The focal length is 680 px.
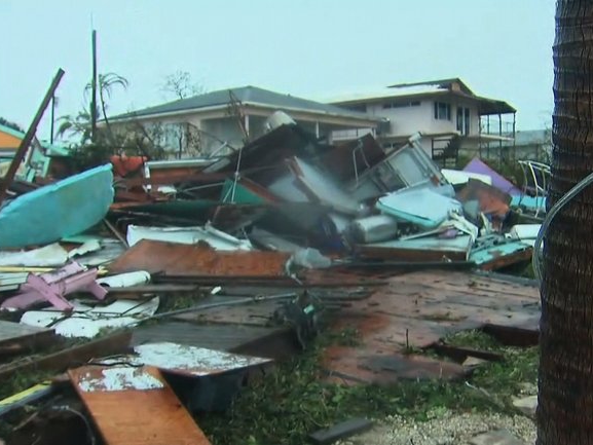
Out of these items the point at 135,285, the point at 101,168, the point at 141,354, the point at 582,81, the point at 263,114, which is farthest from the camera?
the point at 263,114

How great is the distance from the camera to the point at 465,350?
5.13 metres

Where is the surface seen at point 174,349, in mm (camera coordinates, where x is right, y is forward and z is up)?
(-724, 4064, -754)

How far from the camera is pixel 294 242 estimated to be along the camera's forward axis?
10.5 m

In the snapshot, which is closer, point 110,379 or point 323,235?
point 110,379

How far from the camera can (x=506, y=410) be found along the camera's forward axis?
3.87m

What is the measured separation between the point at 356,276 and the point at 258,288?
174 cm

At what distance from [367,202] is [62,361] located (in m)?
8.26

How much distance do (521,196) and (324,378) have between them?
1353cm

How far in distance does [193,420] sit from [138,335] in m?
2.03

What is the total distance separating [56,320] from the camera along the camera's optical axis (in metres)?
5.63

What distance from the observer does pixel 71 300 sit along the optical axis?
255 inches

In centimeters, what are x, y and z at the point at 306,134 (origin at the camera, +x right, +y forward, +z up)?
(18, 1191, 154)

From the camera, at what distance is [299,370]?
467 cm

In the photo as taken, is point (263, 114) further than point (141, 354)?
Yes

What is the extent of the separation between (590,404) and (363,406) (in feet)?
7.65

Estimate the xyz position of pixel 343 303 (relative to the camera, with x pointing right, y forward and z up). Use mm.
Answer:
(470, 6798, -807)

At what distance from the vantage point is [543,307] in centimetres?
186

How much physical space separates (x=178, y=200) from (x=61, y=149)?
650cm

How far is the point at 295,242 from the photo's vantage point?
10.5 metres

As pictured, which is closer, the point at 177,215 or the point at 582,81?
the point at 582,81

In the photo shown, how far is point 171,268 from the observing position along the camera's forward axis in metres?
8.18

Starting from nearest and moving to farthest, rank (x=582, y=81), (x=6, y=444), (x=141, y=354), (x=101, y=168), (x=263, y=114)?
(x=582, y=81) < (x=6, y=444) < (x=141, y=354) < (x=101, y=168) < (x=263, y=114)
